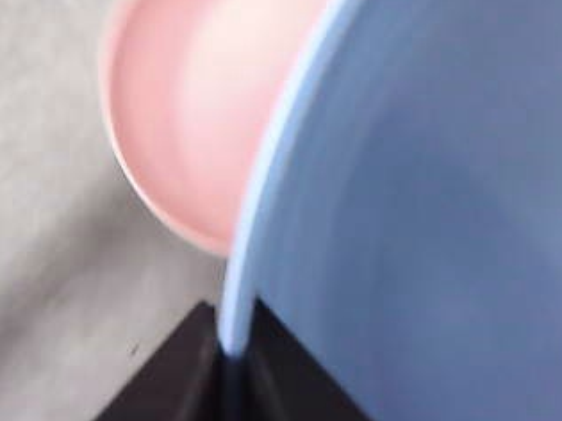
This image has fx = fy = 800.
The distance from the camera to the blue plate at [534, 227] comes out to 13.6 centimetres.
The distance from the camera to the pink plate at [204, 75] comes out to 49.8 centimetres.
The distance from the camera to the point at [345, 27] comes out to 9.6 centimetres.
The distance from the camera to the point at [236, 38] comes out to 50.1 centimetres.
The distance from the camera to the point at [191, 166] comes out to 48.7 centimetres.
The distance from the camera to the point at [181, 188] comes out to 48.0 centimetres.
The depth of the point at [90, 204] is 61.3 centimetres.
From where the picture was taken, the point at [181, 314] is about 53.8 centimetres away.
